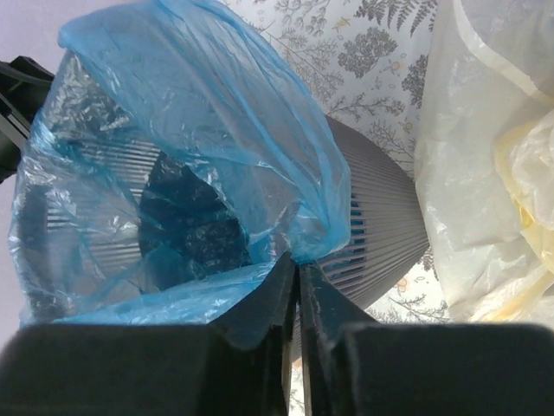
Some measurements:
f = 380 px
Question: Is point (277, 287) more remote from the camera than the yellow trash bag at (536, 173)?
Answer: No.

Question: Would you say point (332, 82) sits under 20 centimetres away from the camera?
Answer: No.

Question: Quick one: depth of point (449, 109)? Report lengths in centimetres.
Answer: 27.8 centimetres.

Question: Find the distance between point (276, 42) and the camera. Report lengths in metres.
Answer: 0.528 metres.

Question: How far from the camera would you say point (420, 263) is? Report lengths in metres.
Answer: 0.405 metres.

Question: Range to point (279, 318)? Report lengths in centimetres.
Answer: 8.2 centimetres.

